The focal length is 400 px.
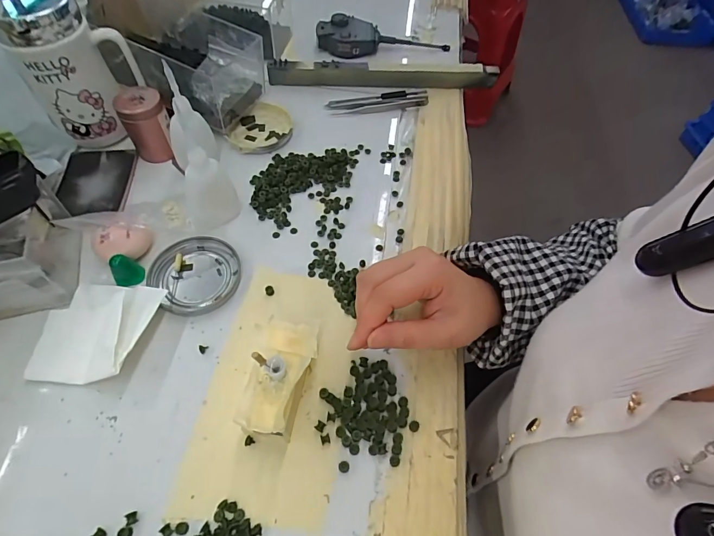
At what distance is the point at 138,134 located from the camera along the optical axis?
413 mm

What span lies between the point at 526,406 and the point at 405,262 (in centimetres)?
12.5

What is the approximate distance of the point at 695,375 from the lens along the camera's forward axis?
17.0cm

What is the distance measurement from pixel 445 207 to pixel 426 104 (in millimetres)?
175

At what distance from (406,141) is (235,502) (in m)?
0.40

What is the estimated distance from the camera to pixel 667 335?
0.20 meters

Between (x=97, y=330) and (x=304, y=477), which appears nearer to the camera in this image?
(x=304, y=477)

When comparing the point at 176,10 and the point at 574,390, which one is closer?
the point at 574,390

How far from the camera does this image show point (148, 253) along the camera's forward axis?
1.194 ft

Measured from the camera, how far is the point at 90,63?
39.2cm

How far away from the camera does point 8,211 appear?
304 millimetres

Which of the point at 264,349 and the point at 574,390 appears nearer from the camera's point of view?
the point at 574,390

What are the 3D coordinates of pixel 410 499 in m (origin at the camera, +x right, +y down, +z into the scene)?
(0.037, 0.161, 0.277)

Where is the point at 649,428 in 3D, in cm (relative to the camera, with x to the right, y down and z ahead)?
(13.5, 7.4, 18.5)

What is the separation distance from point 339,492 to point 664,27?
112.76 inches

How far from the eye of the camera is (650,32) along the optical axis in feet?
7.08

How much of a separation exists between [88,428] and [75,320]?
3.51 inches

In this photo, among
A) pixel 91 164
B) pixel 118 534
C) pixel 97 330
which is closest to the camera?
pixel 118 534

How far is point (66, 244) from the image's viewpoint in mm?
364

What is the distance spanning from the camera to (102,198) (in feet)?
1.32

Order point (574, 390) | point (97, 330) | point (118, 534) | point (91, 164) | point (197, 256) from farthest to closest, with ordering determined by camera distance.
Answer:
1. point (91, 164)
2. point (197, 256)
3. point (97, 330)
4. point (118, 534)
5. point (574, 390)

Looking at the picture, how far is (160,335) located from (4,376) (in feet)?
0.38

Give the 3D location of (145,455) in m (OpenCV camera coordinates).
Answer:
(-0.151, 0.134, 0.285)
